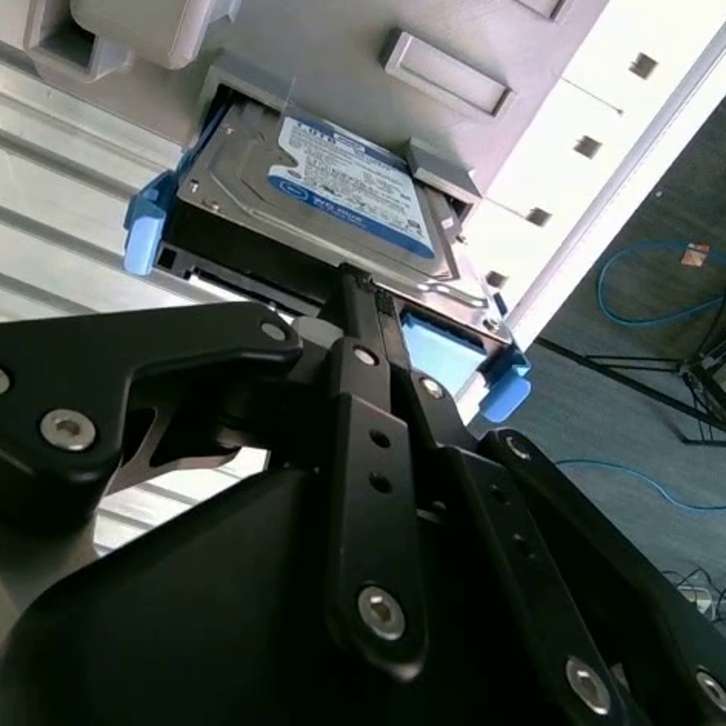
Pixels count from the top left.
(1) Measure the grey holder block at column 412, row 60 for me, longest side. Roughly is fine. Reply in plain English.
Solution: About 58 millimeters, I think.
